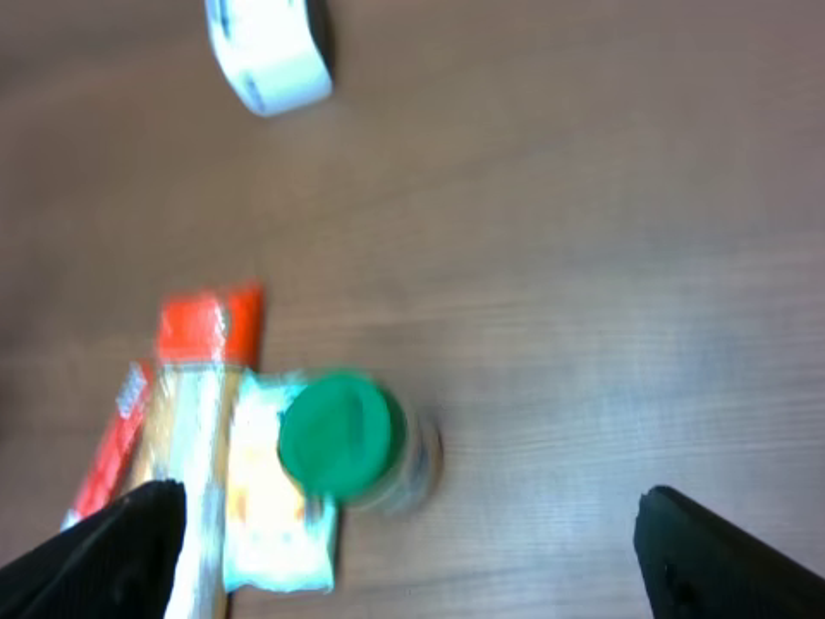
Operator: left/right distance from the fingertips to the jar
Use centimetres. Tell me briefly.
Robot: Roughly 2.6 cm left.
Operator: How far from the camera would you say the jar is in centimetres? Tell me briefly.
Robot: Maybe 26.9 cm.
